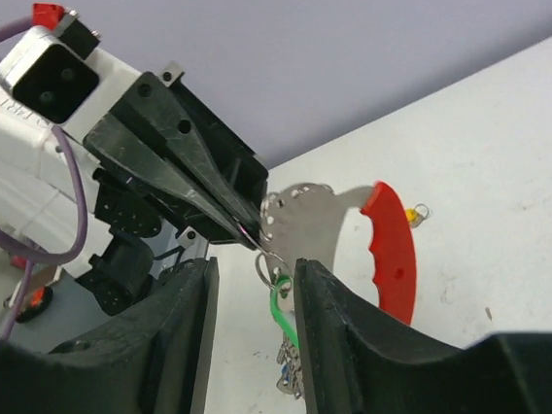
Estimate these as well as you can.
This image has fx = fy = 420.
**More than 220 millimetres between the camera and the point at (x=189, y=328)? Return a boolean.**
False

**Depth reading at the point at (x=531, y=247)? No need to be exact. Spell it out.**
Three hundred ninety-one millimetres.

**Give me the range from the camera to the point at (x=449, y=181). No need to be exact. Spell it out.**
Five hundred four millimetres.

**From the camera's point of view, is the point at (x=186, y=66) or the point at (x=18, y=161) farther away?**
The point at (x=186, y=66).

